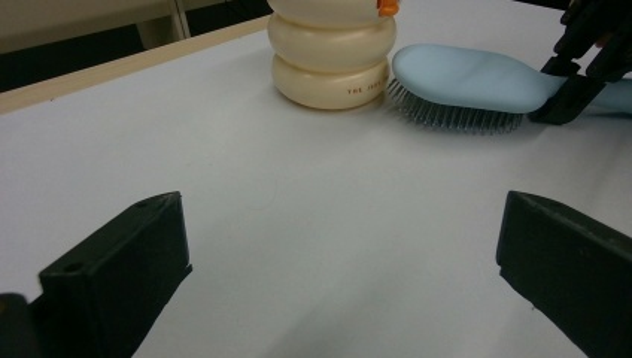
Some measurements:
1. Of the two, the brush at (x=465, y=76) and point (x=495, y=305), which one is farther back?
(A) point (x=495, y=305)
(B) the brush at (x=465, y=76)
B
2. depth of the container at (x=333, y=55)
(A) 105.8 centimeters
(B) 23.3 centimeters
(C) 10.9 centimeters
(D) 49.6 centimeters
B
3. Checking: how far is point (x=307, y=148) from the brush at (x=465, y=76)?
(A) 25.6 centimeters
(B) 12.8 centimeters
B
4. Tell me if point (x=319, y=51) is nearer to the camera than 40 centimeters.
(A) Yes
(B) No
A
